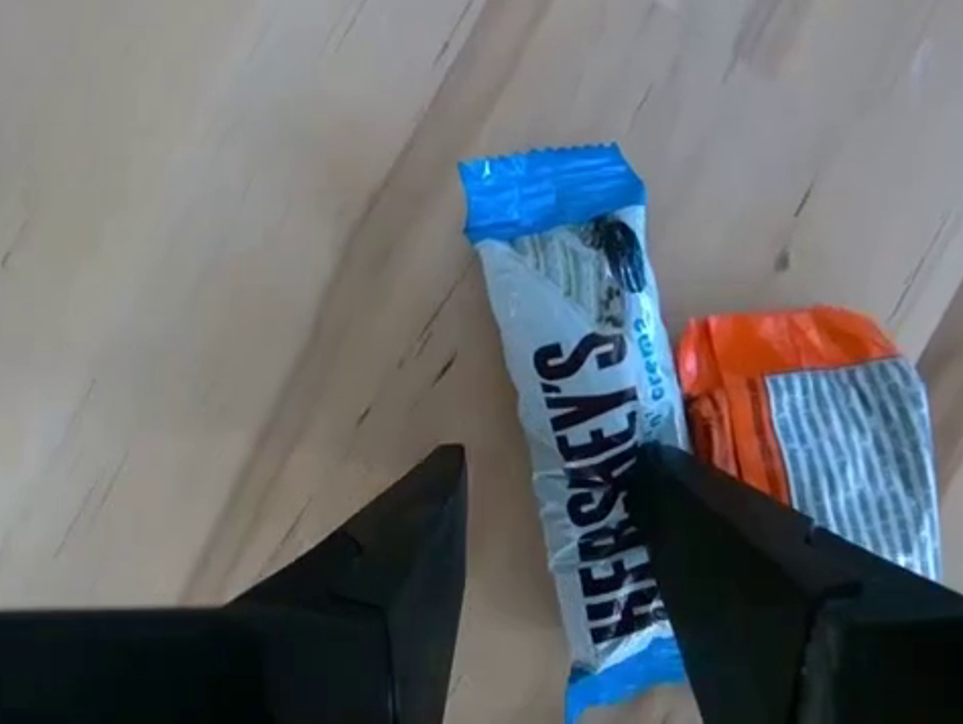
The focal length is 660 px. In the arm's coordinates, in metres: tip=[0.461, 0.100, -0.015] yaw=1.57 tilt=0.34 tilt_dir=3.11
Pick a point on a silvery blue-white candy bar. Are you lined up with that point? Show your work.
Silvery blue-white candy bar: pixel (584, 430)
Going straight down, the gripper lands at: (567, 469)
Offset right in the picture ≈ 0.000 m
Offset up in the picture ≈ 0.008 m
Picture right, in the arm's axes = (cos(yaw), sin(yaw)) = (cos(1.57), sin(1.57)) = (0.001, 1.000)
Picture up, in the arm's axes = (-sin(yaw), cos(yaw)) = (-1.000, 0.001)
Move = offset right × picture right + offset up × picture up = 0.000 × (0.001, 1.000) + 0.008 × (-1.000, 0.001) = (-0.008, 0.000) m
New position = tip + move = (0.461, 0.100) + (-0.008, 0.000) = (0.453, 0.100) m
Length of the move = √((-0.008)² + 0.000²) = 0.008 m
Lined up (within 0.02 m)? 0.008 < 0.02, so yes
